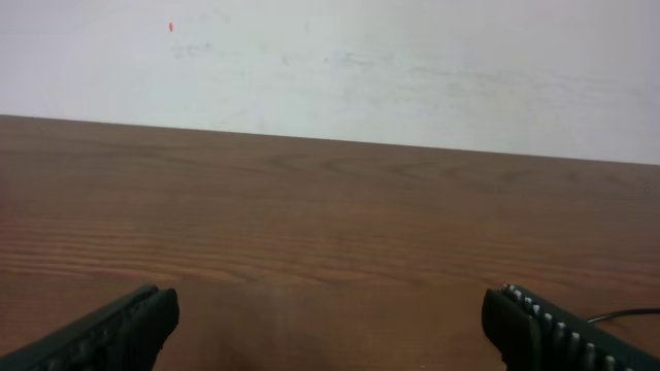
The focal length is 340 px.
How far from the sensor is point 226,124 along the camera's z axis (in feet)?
1.972

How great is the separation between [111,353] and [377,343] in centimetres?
24.1

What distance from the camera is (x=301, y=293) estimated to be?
313mm

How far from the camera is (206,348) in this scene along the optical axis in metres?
0.256

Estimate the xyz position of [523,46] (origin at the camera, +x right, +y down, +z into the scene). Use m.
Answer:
(0.327, -0.238, 0.568)

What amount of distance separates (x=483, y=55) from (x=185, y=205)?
529 millimetres

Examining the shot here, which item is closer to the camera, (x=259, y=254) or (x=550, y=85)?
(x=259, y=254)

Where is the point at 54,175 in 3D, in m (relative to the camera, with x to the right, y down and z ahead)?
(-0.359, -0.013, 0.427)

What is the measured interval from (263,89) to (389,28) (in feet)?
0.756

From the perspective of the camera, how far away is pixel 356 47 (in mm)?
550

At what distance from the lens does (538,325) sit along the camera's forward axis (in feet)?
0.252

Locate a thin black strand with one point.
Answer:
[624, 313]

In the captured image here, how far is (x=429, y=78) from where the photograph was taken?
58.6 centimetres

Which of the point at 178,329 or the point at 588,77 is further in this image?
the point at 588,77

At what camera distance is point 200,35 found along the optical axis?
0.525 meters

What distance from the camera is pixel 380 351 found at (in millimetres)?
270

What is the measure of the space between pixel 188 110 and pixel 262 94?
0.439 feet

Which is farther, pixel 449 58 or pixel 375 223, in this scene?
pixel 449 58

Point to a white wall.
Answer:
(330, 62)
